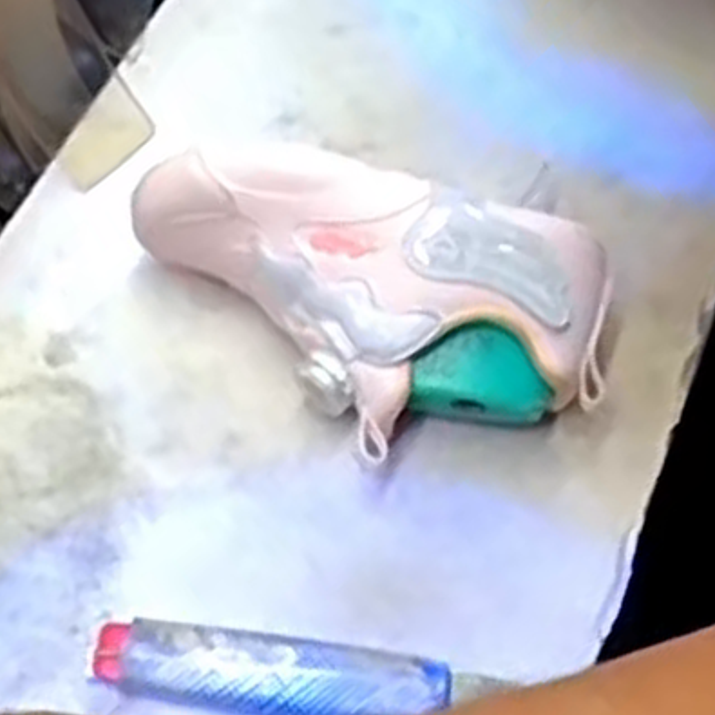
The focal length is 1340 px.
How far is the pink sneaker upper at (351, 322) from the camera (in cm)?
51.0
